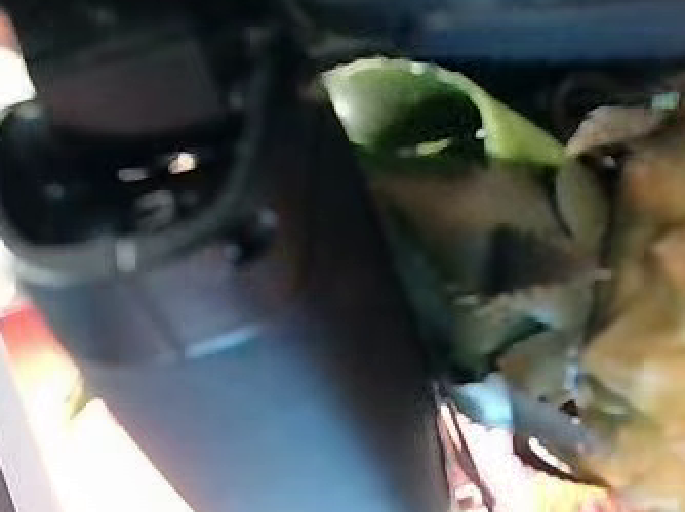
1. In this image, is the spot at (630, 257) over 3 cm away from the camera?
yep
2. Give the depth of the spot at (546, 173) relative to the camera. (Unit: centimeters)
8.5 cm
3. distance camera the spot at (616, 312)
(Unit: centimeters)
7.9 cm
